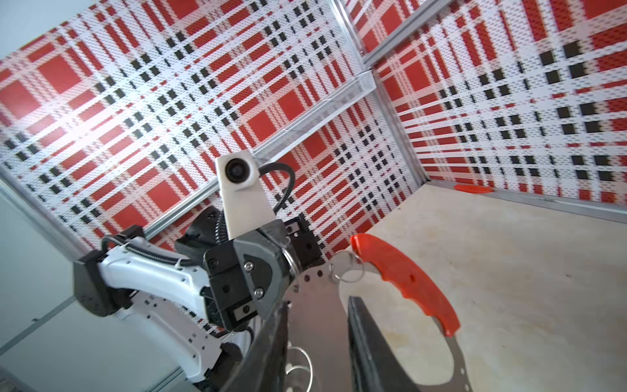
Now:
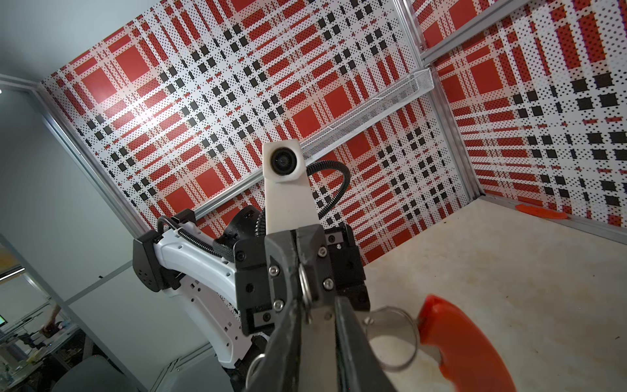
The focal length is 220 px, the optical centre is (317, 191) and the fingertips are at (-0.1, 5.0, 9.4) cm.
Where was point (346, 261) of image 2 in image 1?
[304, 244]
